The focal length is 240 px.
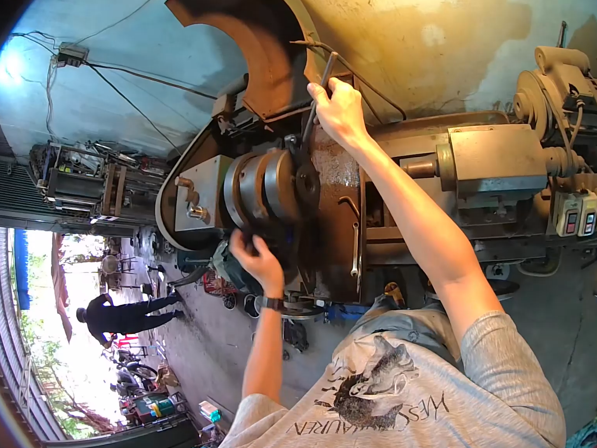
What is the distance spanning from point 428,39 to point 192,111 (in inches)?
46.58

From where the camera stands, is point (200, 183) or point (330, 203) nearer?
point (200, 183)

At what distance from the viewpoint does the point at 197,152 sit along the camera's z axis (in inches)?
29.99

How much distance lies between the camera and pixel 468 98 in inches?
31.07

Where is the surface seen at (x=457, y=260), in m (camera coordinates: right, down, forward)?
(0.187, 0.044, 0.235)

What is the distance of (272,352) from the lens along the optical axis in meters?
0.40

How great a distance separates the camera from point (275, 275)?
461mm

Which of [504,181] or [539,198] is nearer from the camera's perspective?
[504,181]

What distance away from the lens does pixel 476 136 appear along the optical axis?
25.3cm

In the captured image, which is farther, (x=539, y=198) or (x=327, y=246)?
(x=327, y=246)

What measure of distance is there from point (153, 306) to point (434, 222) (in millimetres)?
2848

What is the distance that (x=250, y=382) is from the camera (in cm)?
36.1

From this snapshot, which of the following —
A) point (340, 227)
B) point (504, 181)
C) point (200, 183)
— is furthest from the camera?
point (340, 227)

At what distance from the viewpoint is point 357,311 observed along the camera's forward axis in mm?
1296

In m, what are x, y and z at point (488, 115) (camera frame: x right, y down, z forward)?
(0.653, -0.393, 0.574)

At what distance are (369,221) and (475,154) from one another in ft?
1.16

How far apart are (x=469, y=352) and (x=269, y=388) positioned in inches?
13.31

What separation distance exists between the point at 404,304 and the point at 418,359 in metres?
1.05

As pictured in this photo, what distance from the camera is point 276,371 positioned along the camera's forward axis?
385 mm

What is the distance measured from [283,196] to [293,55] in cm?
39.1

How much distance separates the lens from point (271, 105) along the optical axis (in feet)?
1.80

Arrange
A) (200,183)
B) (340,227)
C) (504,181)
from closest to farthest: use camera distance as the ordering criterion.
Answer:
(504,181), (200,183), (340,227)

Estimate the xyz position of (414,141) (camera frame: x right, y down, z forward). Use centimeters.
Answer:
(28.5, -20.9, 52.3)
